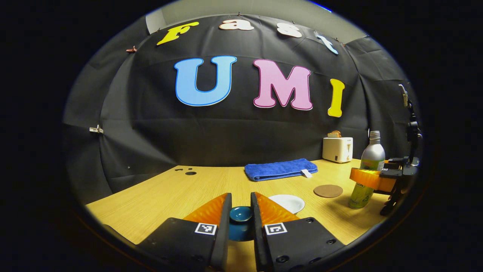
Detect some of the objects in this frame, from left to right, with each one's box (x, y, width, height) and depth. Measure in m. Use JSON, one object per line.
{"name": "blue letter", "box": [174, 56, 63, 50], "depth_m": 0.516}
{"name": "blue towel", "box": [245, 158, 73, 23], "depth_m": 0.493}
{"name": "pink letter", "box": [254, 59, 59, 51], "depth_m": 0.539}
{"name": "brown round coaster", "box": [314, 185, 29, 13], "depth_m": 0.261}
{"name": "white toaster", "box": [322, 137, 31, 26], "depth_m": 0.532}
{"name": "yellow letter", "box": [328, 79, 17, 38], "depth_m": 0.612}

